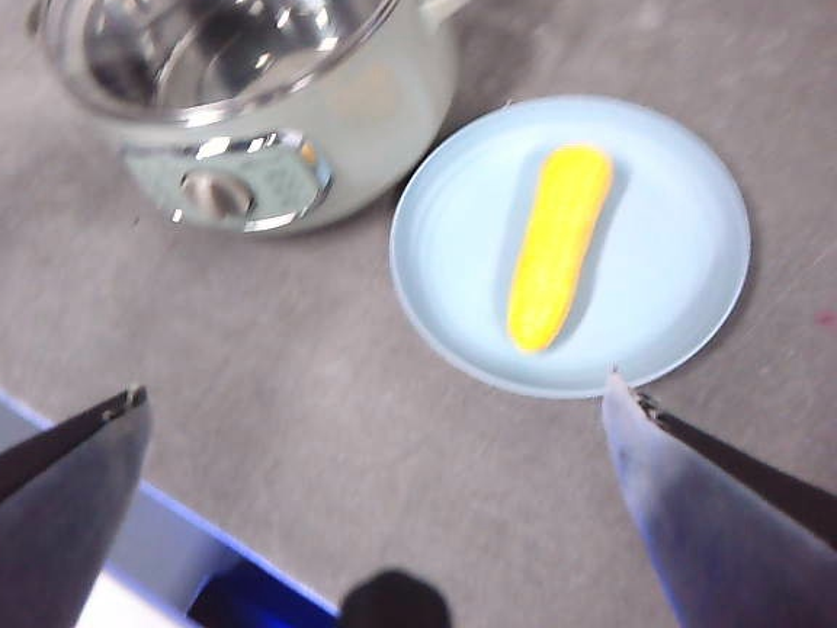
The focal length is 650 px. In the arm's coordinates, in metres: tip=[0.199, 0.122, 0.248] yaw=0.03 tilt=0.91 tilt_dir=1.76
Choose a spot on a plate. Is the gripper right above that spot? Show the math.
Plate: at (677, 191)
Where the gripper would land: (475, 559)
Offset right in the picture ≈ 0.137 m
Offset up in the picture ≈ 0.201 m
Picture right, in the arm's axes = (cos(yaw), sin(yaw)) = (cos(0.03), sin(0.03)) = (1.000, 0.030)
Picture up, in the arm's axes = (-sin(yaw), cos(yaw)) = (-0.030, 1.000)
Move = offset right × picture right + offset up × picture up = 0.137 × (1.000, 0.030) + 0.201 × (-0.030, 1.000) = (0.131, 0.205) m
New position = tip + move = (0.199, 0.122) + (0.131, 0.205) = (0.330, 0.327) m
Length of the move = √(0.131² + 0.205²) = 0.243 m
Lined up (within 0.02 m)? 0.243 ≥ 0.02, so no
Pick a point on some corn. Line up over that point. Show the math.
Corn: at (557, 263)
Where the gripper would land: (475, 559)
Offset right in the picture ≈ 0.058 m
Offset up in the picture ≈ 0.144 m
Picture right, in the arm's axes = (cos(yaw), sin(yaw)) = (cos(0.03), sin(0.03)) = (1.000, 0.030)
Picture up, in the arm's axes = (-sin(yaw), cos(yaw)) = (-0.030, 1.000)
Move = offset right × picture right + offset up × picture up = 0.058 × (1.000, 0.030) + 0.144 × (-0.030, 1.000) = (0.054, 0.146) m
New position = tip + move = (0.199, 0.122) + (0.054, 0.146) = (0.253, 0.268) m
Length of the move = √(0.054² + 0.146²) = 0.156 m
Lined up already (within 0.02 m)? 0.156 ≥ 0.02, so no
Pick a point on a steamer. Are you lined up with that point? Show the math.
Steamer: at (271, 61)
Where the gripper would land: (475, 559)
Offset right in the picture ≈ -0.128 m
Offset up in the picture ≈ 0.344 m
Picture right, in the arm's axes = (cos(yaw), sin(yaw)) = (cos(0.03), sin(0.03)) = (1.000, 0.030)
Picture up, in the arm's axes = (-sin(yaw), cos(yaw)) = (-0.030, 1.000)
Move = offset right × picture right + offset up × picture up = -0.128 × (1.000, 0.030) + 0.344 × (-0.030, 1.000) = (-0.138, 0.340) m
New position = tip + move = (0.199, 0.122) + (-0.138, 0.340) = (0.061, 0.462) m
Length of the move = √((-0.138)² + 0.340²) = 0.367 m
Lined up (within 0.02 m)? 0.367 ≥ 0.02, so no
